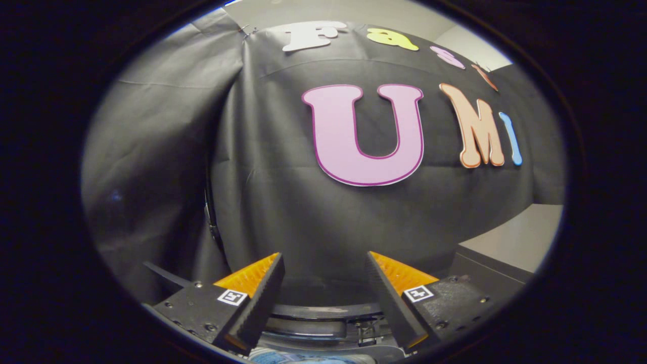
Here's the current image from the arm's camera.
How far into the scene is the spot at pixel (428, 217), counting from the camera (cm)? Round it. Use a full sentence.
The spot at pixel (428, 217) has a depth from the camera of 33 centimetres.
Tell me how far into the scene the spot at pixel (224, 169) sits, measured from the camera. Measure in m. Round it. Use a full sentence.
The spot at pixel (224, 169) has a depth from the camera of 0.33 metres.
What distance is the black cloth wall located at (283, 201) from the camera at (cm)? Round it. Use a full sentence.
Seen from the camera, the black cloth wall located at (283, 201) lies at a depth of 34 centimetres.
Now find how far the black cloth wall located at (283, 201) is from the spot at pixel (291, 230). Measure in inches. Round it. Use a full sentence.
distance from the spot at pixel (291, 230) to the black cloth wall located at (283, 201) is roughly 3 inches
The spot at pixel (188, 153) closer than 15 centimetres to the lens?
no
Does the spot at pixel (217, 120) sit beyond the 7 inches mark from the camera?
yes
